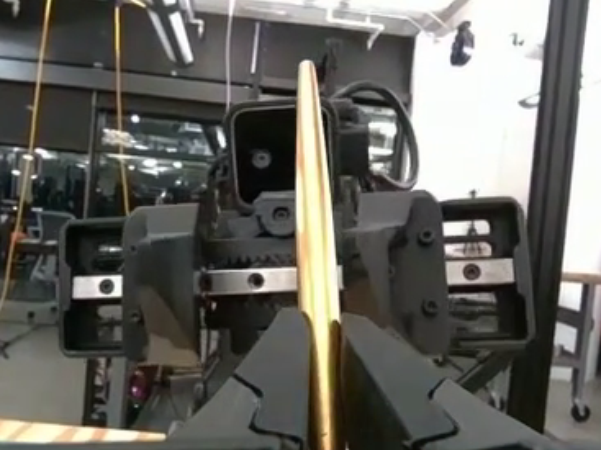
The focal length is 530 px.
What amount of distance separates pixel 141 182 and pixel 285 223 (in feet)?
13.84

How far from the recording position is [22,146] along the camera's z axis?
4043mm

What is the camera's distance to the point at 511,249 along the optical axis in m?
0.21

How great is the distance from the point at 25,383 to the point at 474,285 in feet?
10.85

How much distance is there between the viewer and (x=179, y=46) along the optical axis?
3649 millimetres

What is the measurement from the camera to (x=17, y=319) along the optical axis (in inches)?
160.94

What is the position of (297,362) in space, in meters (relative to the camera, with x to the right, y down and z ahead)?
(-0.001, 0.021, 0.080)

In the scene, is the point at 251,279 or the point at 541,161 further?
the point at 541,161

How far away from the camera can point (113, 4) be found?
162.95 inches

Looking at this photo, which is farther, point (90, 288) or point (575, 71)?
point (575, 71)

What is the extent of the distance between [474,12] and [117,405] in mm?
3971

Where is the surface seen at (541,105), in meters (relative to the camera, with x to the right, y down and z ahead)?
(0.276, -0.137, 0.627)

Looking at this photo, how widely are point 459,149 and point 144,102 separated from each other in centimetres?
266.4

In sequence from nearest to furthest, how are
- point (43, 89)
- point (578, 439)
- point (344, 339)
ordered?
point (344, 339) → point (578, 439) → point (43, 89)

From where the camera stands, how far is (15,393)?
9.118 ft

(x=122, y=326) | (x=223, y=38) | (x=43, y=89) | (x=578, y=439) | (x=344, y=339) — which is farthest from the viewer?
(x=223, y=38)

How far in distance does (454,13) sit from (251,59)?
5.587 feet

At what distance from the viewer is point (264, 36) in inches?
181.44

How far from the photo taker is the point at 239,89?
14.811 ft

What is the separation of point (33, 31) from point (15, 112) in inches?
26.31

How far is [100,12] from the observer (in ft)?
13.95

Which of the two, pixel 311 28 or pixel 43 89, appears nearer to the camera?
pixel 43 89

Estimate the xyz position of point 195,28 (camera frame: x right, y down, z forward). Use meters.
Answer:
(-0.877, -1.631, 4.420)
